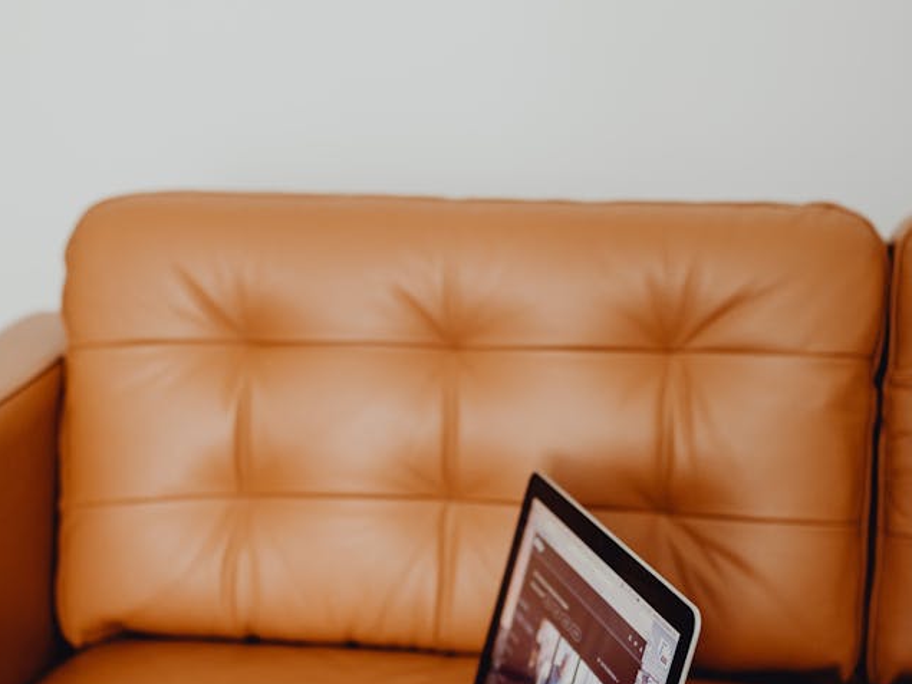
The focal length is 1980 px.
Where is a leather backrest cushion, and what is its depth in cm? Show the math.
Location: (445, 407)
Endpoints: (65, 420), (872, 407)
Apparent span = √((872 − 65)² + (420 − 407)²) = 807 px
Real span ≈ 61.2 cm
Distance = focal length × real span ÷ apparent span = 1980 × 61.2 ÷ 807 = 150.2 cm
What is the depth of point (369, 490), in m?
1.513
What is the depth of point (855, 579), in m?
1.478
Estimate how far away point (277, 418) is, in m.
1.505
